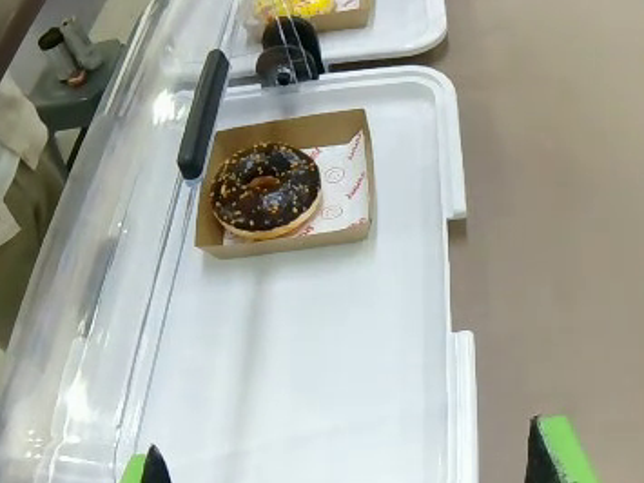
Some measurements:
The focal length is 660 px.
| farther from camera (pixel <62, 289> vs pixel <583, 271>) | Pixel <583, 271> |
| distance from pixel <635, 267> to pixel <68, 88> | 1462 mm |
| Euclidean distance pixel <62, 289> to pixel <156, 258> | 59 mm |
